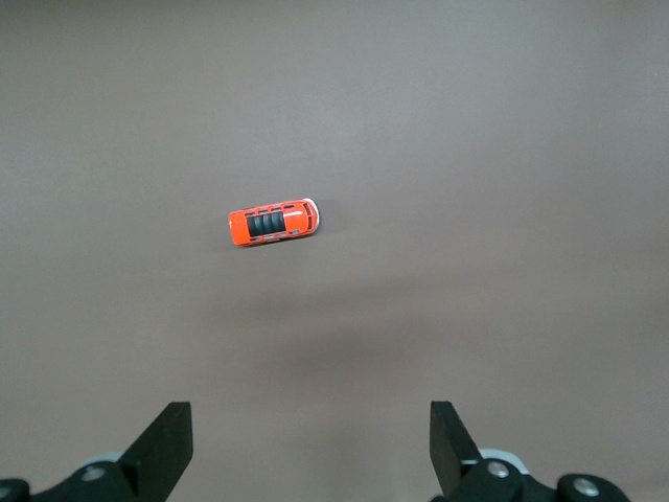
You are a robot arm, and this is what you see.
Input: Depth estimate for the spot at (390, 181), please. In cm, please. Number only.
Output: 59.1
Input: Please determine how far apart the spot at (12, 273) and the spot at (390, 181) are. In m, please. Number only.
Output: 0.596
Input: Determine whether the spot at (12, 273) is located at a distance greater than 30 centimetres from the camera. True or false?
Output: True.
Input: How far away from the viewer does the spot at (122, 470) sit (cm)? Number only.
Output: 11.1
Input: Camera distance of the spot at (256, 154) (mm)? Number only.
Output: 589
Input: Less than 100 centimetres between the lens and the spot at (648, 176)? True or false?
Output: True.
